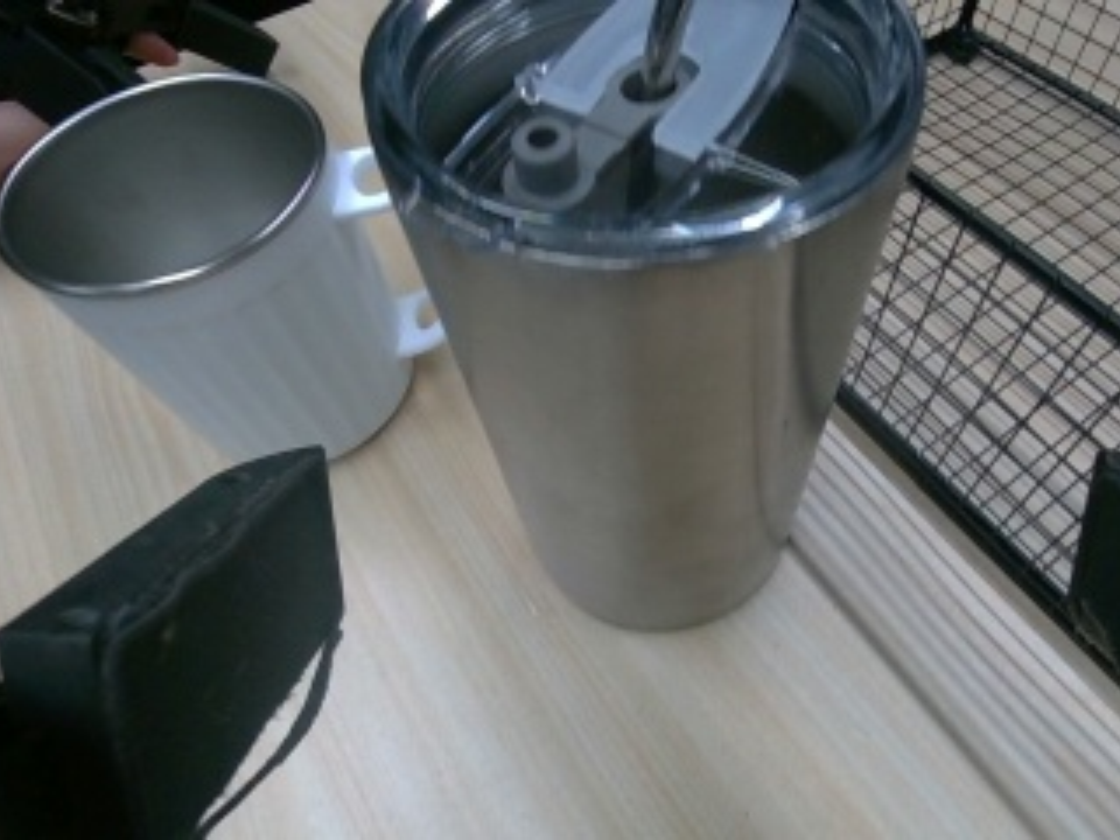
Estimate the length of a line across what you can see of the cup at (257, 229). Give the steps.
Actual span ≈ 8.0 cm
Edges: (132, 370), (328, 151)
Span in the image = sqrt((328 - 132)^2 + (370 - 151)^2) = 294 px
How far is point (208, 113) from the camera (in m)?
0.228
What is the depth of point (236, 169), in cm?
23.8
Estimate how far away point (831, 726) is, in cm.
21.7
